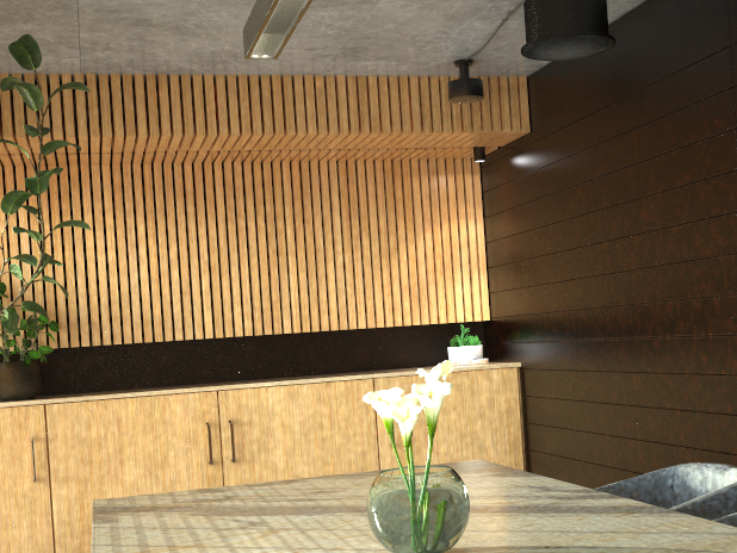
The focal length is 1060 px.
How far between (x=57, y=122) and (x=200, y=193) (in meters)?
1.58

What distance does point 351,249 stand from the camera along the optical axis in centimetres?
896

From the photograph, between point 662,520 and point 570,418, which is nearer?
point 662,520

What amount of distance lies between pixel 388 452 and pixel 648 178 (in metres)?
3.10

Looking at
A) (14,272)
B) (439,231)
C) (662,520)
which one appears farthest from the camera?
(439,231)

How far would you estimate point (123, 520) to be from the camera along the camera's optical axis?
400cm

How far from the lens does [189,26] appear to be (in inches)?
256

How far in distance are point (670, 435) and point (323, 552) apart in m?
3.82

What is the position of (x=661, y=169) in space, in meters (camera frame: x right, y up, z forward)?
(1.77, 0.64, 6.36)

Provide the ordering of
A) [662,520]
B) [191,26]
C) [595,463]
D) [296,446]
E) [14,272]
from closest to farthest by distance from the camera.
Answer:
[662,520]
[14,272]
[191,26]
[595,463]
[296,446]

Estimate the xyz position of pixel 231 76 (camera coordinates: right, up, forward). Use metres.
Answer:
(-0.97, 1.42, 7.66)

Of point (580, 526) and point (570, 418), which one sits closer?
point (580, 526)

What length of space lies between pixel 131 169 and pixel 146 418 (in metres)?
2.14

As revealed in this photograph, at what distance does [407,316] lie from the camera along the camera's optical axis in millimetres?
9042

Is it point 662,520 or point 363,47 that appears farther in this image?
point 363,47

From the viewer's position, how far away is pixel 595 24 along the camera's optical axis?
18.5 feet

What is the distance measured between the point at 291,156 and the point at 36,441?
9.71 ft

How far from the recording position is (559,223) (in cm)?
777

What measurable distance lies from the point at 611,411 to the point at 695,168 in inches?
75.1

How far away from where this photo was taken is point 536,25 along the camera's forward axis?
225 inches

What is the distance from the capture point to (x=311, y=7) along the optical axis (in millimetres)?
6262

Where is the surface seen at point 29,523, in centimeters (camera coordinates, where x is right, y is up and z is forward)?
(-243, -178, 760)

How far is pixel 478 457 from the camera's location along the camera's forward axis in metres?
8.47
